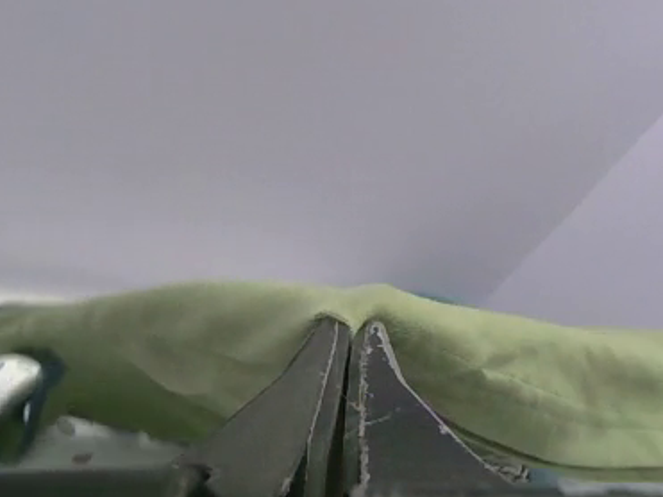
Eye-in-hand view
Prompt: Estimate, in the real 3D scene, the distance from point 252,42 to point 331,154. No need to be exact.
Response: Around 19 cm, point to point.

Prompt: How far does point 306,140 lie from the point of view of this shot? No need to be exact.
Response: Somewhere near 80 cm.

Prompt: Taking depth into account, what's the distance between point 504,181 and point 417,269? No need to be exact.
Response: Approximately 19 cm.

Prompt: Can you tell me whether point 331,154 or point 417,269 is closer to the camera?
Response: That would be point 331,154.

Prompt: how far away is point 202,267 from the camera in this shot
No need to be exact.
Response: That's 91 cm.

